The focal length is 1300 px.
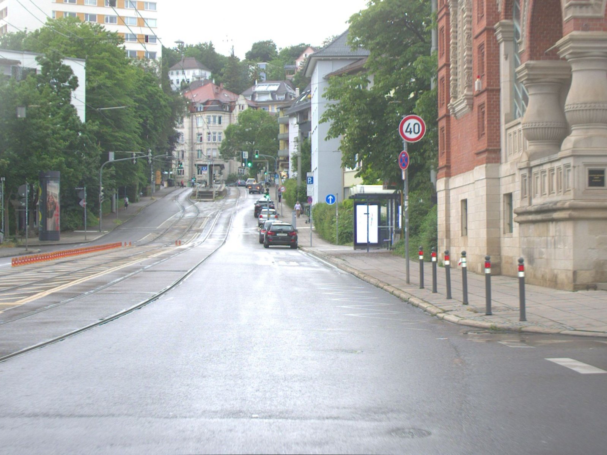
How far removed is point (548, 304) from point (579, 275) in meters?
3.09

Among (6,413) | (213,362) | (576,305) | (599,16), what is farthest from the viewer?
(599,16)

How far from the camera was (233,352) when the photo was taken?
13.4 m

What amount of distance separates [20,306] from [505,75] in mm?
14816

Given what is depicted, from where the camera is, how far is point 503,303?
20899 mm

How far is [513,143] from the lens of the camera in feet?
102

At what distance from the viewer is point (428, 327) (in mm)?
17609

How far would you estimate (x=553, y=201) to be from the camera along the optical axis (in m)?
25.4

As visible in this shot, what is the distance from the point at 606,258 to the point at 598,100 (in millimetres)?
2756

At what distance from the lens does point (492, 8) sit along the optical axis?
32255 millimetres

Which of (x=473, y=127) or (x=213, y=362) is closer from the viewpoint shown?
(x=213, y=362)

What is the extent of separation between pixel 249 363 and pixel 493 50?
2134cm

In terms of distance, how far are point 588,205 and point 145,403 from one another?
14548 millimetres

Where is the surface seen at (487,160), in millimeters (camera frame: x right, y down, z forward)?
(4557, -1640, 32257)

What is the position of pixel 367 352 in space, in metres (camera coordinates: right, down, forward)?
(0.65, 1.28, 13.38)

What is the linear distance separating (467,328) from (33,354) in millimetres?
6719

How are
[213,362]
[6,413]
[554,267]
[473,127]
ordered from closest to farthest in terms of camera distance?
[6,413], [213,362], [554,267], [473,127]

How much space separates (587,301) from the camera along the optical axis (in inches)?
803

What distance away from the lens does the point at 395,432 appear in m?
8.61

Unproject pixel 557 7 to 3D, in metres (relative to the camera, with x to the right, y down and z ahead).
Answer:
(5.11, -4.40, 26.26)

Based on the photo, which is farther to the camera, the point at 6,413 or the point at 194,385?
the point at 194,385

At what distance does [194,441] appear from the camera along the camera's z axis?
26.9 ft

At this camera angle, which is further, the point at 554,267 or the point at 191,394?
the point at 554,267
